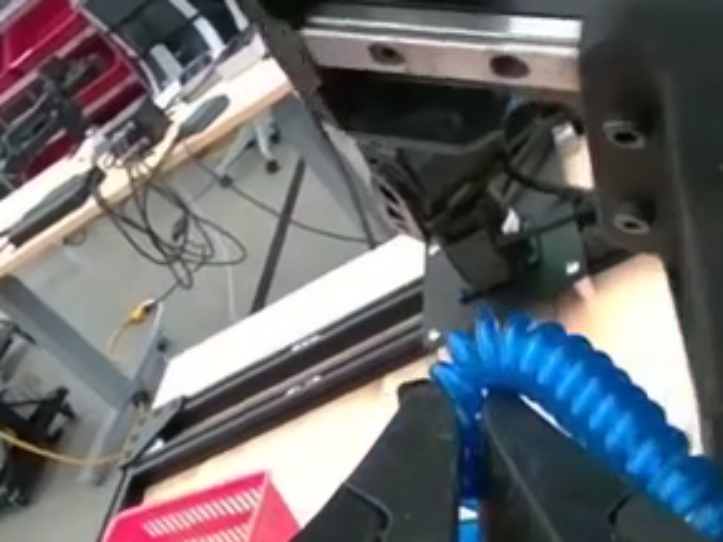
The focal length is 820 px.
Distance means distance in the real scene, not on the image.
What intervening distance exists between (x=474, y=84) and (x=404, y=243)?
0.59 meters

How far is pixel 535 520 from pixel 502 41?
0.239 ft

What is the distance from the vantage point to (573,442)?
0.09 metres

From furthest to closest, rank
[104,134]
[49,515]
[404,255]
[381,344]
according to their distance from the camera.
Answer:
[49,515]
[104,134]
[404,255]
[381,344]

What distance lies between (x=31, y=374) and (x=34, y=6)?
218.8cm

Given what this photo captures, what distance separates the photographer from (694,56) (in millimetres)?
89

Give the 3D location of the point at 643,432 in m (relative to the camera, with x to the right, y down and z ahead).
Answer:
(0.034, 0.019, 0.097)

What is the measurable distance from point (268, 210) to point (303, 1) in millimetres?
3295

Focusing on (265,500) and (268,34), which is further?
(265,500)

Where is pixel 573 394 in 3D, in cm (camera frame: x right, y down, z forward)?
(2.6, 1.5, 10.0)

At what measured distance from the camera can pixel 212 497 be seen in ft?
1.78

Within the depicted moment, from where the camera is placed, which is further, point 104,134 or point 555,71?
point 104,134

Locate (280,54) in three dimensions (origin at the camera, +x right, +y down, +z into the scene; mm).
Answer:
(-13, -36, 138)

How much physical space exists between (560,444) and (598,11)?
0.168 ft

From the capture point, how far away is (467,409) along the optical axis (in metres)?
0.10

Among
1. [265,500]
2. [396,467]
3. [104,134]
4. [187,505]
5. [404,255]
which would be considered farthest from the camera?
[104,134]

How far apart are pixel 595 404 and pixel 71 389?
3519mm

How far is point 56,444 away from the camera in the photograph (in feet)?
10.15

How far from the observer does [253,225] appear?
3.36m

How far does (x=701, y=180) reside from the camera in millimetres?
91

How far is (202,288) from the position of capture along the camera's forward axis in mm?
3224

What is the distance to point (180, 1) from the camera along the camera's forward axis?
337.5 centimetres
